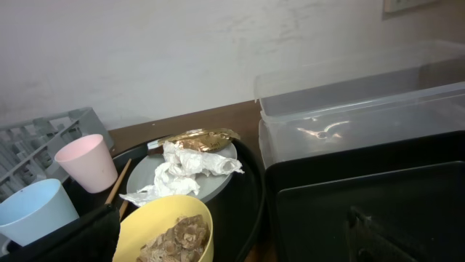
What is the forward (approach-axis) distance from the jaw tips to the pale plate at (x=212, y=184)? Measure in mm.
About 223 mm.
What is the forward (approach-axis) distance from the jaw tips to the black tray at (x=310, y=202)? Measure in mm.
About 162 mm.
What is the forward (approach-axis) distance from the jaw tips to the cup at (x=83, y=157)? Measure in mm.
About 247 mm.
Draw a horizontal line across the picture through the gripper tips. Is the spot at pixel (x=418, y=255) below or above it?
The spot at pixel (x=418, y=255) appears below the gripper tips in the picture.
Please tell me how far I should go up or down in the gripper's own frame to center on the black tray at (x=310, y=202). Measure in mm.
Move 136 mm down.
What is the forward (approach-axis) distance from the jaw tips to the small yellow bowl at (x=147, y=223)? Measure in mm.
About 142 mm.
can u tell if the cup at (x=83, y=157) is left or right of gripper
From what I can see, left.
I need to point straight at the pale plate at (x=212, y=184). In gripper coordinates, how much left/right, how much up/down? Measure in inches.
You'd move 1.1 in to the left and 6.1 in down.
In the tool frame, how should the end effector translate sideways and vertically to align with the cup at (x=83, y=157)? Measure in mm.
The alignment correction needed for the cup at (x=83, y=157) in the gripper's own frame is 235 mm to the left and 122 mm down.
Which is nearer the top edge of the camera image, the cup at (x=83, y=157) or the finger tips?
The cup at (x=83, y=157) is closer to the top edge than the finger tips.
